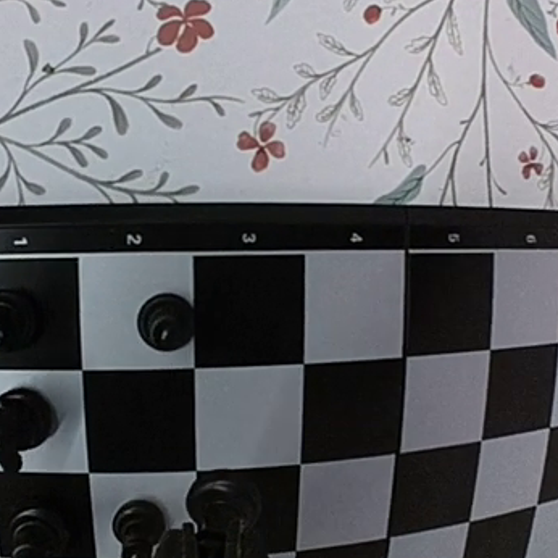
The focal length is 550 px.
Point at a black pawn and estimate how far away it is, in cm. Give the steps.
Position in the image: (163, 320)
Edge pixels: (166, 294), (166, 350)
Size in pixels = 350 − 294 = 56 px
Physical size ≈ 1.5 cm
Depth = focal length × physical size / size in pixels = 550 × 1.5 / 56 = 14.7 cm
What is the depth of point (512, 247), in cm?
16.0
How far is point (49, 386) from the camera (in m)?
0.149
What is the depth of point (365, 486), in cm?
16.0
